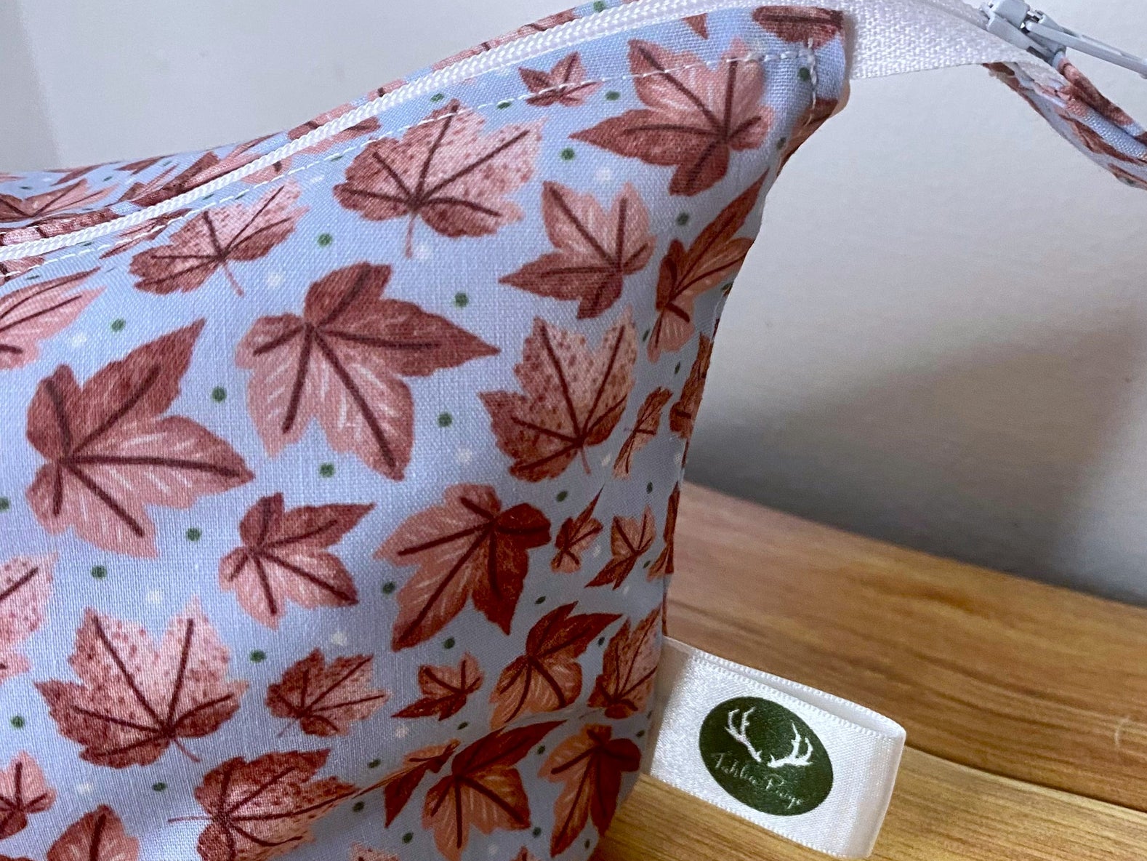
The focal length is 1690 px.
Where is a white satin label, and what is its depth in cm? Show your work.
Pixel: (775, 751)
Edge pixels: (659, 694), (886, 805)
Apparent size = √((886 − 659)² + (805 − 694)²) = 253 px
Real size ≈ 3.9 cm
Distance from the camera = focal length × real size / apparent size = 1690 × 3.9 / 253 = 26.1 cm
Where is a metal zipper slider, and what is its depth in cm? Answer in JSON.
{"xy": [1051, 35], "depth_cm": 23.6}
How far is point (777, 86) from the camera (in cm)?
22.3
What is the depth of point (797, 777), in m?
0.26
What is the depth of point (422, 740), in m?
0.23
